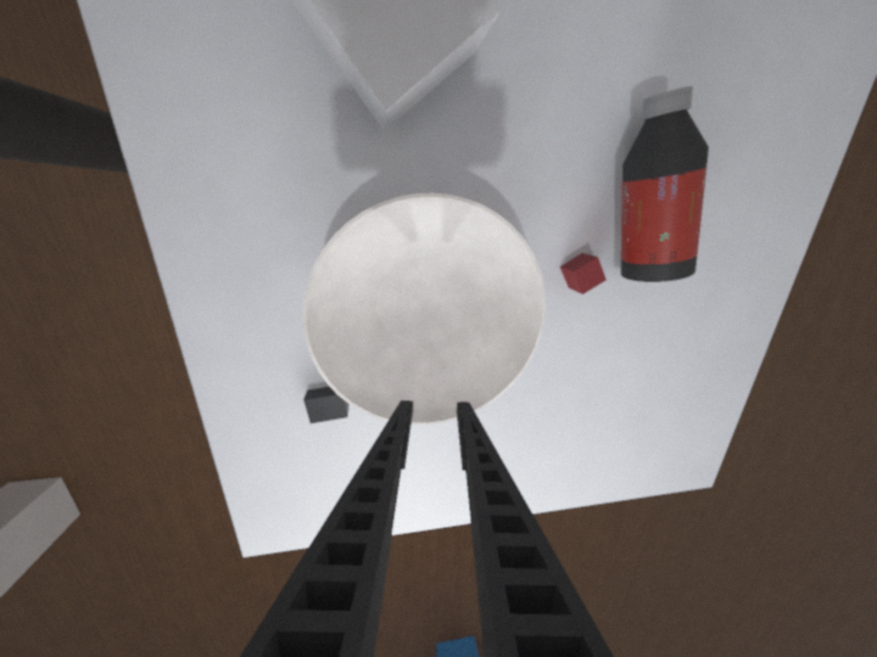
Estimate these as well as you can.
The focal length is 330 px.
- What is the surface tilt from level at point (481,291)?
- 40°
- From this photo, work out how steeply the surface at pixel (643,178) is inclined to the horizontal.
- 66°
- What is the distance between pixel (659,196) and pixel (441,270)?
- 6.7 inches
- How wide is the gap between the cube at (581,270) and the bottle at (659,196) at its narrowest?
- 0.7 inches
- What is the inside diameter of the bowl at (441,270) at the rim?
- 6.7 inches
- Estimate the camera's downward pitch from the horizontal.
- 67°
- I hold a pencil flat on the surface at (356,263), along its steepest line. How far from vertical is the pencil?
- 44°
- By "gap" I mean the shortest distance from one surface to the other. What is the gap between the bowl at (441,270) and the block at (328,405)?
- 1.3 inches
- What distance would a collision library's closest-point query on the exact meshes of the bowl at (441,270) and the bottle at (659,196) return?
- 3.7 inches
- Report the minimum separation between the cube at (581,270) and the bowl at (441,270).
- 2.0 inches
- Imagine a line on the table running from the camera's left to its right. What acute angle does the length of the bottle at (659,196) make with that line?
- 79°
